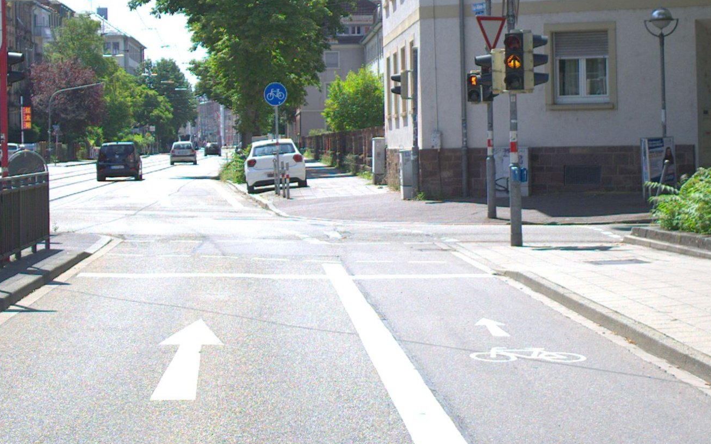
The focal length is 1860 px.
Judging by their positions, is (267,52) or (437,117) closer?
(437,117)

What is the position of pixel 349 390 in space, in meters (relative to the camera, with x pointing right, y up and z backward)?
(-0.03, -1.03, -11.43)

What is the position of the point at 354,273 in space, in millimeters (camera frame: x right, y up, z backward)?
(-12, -609, -21985)

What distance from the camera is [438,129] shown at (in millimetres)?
39969

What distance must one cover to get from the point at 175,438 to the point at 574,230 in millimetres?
20811

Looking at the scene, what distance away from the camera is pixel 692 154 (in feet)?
125

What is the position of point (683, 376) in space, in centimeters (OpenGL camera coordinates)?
(216, -101, -1237)

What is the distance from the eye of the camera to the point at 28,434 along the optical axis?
9759 mm

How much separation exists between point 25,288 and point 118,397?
705 centimetres

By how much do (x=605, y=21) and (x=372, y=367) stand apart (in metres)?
27.1

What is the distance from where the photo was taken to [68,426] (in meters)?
10.1

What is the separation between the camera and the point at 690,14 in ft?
125

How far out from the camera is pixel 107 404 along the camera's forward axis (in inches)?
426

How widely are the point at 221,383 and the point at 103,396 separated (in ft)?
2.88

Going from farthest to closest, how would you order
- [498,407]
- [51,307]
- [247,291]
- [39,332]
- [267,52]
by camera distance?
[267,52] > [247,291] > [51,307] > [39,332] > [498,407]

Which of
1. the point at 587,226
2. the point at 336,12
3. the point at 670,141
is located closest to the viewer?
the point at 587,226

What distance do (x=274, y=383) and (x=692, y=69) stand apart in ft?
90.7

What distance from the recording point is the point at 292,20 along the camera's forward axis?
220ft

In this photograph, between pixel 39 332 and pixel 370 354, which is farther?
pixel 39 332

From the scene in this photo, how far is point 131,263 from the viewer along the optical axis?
23.1 metres

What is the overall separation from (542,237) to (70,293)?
11503 millimetres

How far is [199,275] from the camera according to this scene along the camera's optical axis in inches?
830

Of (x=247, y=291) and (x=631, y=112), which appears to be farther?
(x=631, y=112)
